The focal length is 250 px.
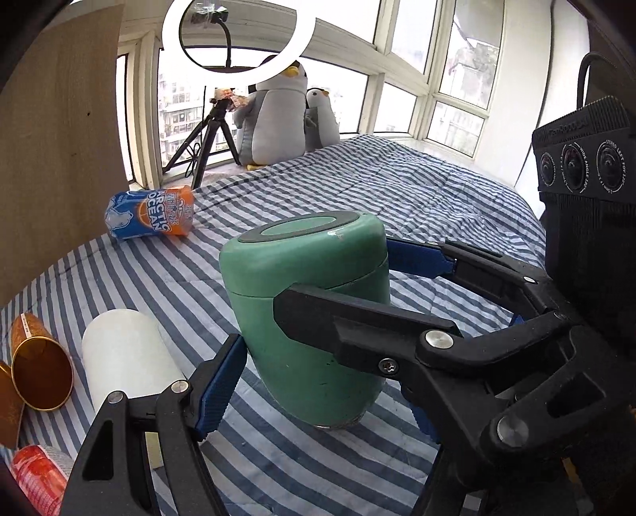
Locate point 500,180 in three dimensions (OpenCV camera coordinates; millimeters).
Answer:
(1196, -597, 1203)

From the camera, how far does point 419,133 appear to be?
4.668ft

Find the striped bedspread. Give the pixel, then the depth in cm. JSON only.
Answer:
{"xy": [417, 190], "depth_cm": 50.8}

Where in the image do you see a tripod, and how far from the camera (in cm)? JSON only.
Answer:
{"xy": [213, 124], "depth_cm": 36.6}

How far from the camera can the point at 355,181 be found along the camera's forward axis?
494 mm

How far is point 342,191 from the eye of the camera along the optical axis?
450 mm

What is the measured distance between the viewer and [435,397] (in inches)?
1.68

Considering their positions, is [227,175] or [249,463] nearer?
[249,463]

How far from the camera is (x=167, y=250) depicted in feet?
0.875

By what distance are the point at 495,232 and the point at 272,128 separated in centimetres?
56.4

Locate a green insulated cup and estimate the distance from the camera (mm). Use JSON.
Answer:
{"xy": [298, 377], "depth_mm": 90}

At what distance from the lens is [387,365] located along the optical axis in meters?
0.057

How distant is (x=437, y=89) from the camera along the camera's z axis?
117.9cm

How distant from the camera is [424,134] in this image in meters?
1.437

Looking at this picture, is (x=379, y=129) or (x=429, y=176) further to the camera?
(x=379, y=129)

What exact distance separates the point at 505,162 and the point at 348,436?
5.673ft

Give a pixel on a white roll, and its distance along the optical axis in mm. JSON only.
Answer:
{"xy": [127, 357], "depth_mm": 102}

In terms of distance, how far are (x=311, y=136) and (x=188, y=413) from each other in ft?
2.301

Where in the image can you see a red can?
(35, 476)

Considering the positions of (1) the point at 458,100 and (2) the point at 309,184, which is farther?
(1) the point at 458,100

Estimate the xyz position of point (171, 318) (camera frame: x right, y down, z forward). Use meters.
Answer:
(-0.139, 0.046, 0.198)

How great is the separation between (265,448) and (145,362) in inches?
3.83

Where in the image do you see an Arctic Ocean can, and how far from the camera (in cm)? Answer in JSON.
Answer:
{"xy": [151, 214], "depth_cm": 24.6}
